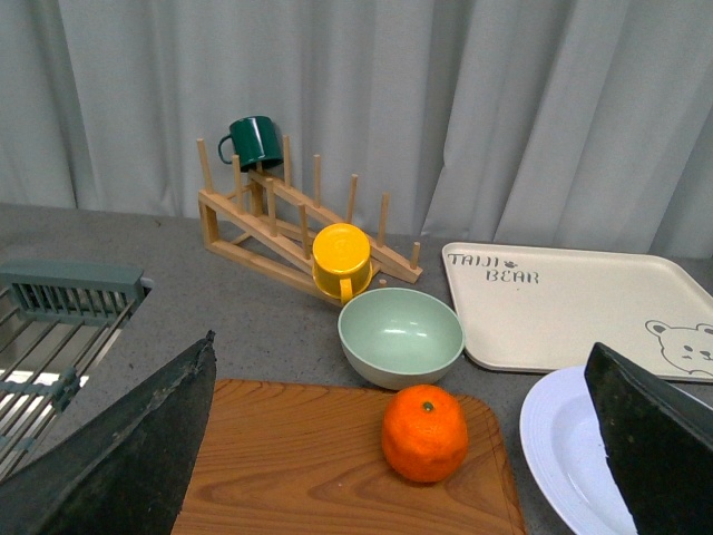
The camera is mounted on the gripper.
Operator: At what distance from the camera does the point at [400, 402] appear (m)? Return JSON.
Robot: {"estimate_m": 0.371}
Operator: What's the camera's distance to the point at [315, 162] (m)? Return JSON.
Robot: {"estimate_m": 0.656}
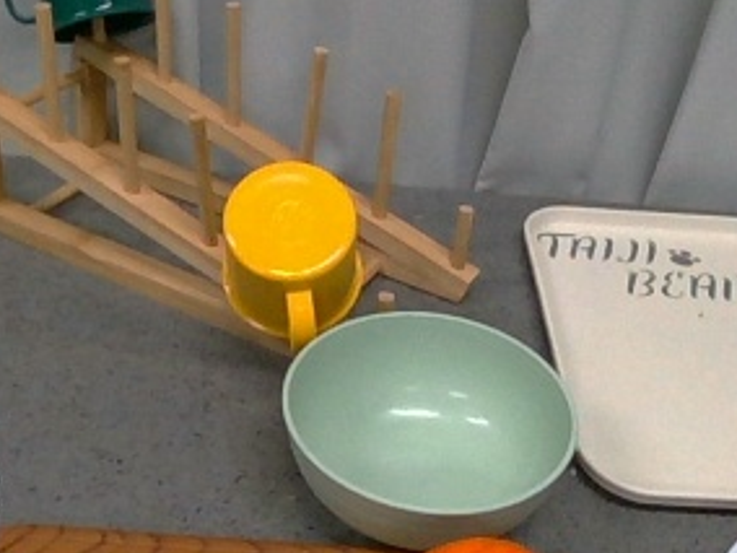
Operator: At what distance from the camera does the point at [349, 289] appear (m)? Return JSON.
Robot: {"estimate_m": 0.563}
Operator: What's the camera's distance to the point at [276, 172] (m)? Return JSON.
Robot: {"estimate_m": 0.524}
